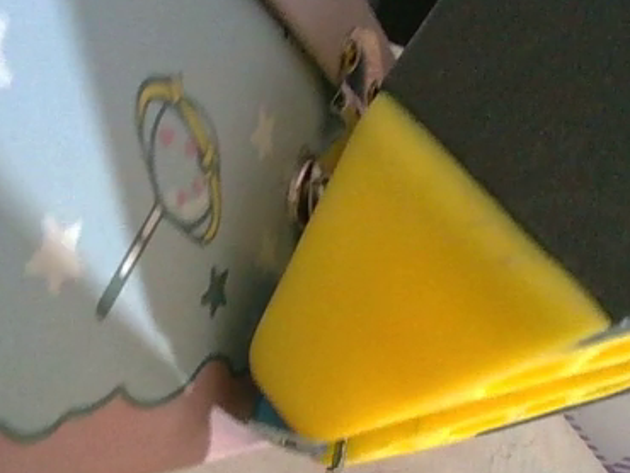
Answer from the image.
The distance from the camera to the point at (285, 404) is 0.084 meters.
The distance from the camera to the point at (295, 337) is 0.080 meters.
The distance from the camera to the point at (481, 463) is 0.425 meters.
